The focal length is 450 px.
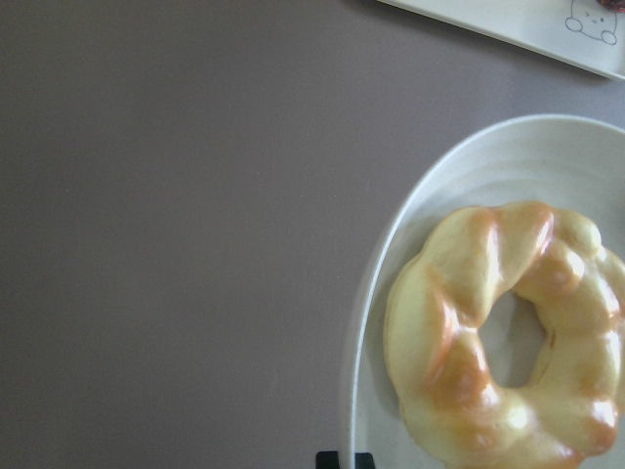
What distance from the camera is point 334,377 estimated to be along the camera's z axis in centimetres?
33.6

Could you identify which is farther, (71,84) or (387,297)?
(71,84)

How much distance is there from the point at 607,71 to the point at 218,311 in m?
0.401

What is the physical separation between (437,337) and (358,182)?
21.1 centimetres

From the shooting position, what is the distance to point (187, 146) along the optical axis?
1.016ft

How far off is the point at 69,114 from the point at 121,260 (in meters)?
0.098

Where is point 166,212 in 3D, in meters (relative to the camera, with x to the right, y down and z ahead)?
(-0.098, -0.017, 0.305)

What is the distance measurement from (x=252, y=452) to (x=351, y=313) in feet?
0.394

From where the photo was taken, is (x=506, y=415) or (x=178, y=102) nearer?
(x=506, y=415)

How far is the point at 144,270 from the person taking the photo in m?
0.300

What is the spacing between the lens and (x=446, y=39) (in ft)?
1.210

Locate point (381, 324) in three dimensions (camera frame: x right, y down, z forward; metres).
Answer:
(0.025, 0.032, 0.167)

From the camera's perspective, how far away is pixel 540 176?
188mm

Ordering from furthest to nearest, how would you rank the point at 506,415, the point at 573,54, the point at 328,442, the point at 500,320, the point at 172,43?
1. the point at 573,54
2. the point at 328,442
3. the point at 172,43
4. the point at 500,320
5. the point at 506,415

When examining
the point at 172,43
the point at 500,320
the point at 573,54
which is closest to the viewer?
the point at 500,320

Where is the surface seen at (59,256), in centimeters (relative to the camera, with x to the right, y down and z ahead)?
(-16.0, 1.2, 28.6)

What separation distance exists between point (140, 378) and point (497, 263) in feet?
0.794

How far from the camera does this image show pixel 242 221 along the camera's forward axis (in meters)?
0.319

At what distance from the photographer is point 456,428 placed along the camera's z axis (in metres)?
0.148

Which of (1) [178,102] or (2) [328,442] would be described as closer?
(1) [178,102]

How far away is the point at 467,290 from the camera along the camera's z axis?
0.498ft

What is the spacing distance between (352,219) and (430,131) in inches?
3.85

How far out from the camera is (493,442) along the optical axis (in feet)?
0.488
